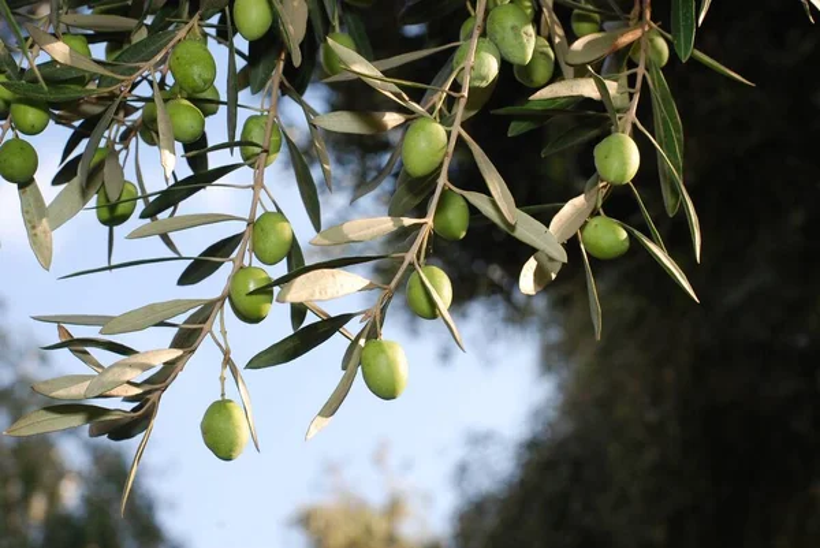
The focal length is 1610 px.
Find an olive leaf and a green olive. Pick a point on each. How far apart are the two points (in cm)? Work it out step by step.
Olive leaf: pixel (181, 224), depth ≈ 63.3 cm
Green olive: pixel (424, 146), depth ≈ 58.7 cm
Difference across the image ≈ 9.9 cm
Depth difference = 63.3 − 58.7 = 4.6 cm
Distance = √(difference across the image² + depth difference²) = √(9.9² + 4.6²) = 10.9 cm
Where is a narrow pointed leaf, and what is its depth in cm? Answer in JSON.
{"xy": [137, 264], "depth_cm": 60.8}
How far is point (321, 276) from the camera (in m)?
0.569
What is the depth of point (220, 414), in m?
0.604
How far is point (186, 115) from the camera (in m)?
0.633
